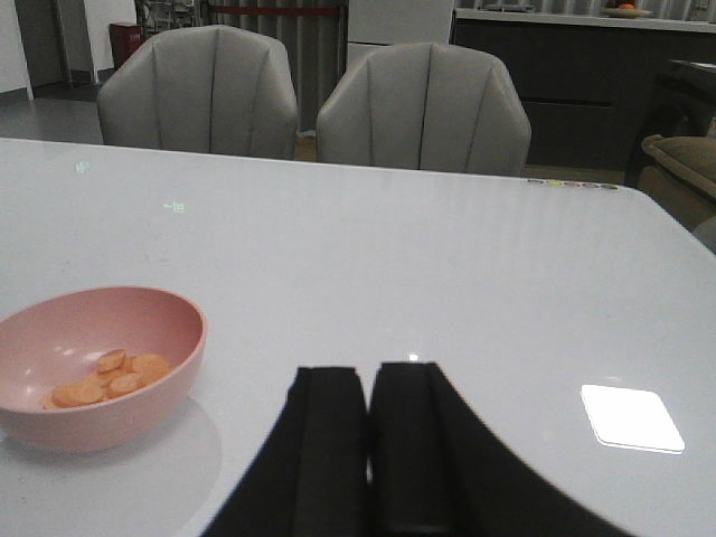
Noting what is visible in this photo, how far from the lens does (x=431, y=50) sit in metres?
1.261

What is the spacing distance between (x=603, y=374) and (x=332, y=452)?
402 mm

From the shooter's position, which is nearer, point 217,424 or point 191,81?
point 217,424

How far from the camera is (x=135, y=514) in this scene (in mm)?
298

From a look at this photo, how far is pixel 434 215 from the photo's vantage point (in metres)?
0.720

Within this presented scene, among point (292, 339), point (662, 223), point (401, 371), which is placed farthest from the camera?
point (662, 223)

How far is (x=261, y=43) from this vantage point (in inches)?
51.21

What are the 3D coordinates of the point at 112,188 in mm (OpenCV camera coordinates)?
(-329, -91, 753)

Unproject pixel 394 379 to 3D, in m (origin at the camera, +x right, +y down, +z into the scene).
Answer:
(0.008, 0.024, 0.105)

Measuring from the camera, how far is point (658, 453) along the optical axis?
35.6cm

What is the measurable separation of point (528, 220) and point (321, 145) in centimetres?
60.8

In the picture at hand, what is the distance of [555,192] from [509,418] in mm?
525

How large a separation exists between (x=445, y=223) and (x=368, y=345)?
0.962 ft

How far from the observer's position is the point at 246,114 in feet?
4.278

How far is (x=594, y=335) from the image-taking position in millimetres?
478

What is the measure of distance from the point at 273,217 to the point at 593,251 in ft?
1.253

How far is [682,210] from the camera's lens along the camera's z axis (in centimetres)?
129.7

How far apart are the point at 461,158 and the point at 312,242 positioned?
0.701m

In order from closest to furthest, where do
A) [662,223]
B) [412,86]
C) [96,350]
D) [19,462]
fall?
1. [19,462]
2. [96,350]
3. [662,223]
4. [412,86]

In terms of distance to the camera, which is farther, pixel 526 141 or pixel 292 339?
pixel 526 141

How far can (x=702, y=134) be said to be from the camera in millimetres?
1510

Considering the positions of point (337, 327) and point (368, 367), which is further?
point (337, 327)

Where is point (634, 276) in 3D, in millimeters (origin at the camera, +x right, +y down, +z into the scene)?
(295, 23, 584)
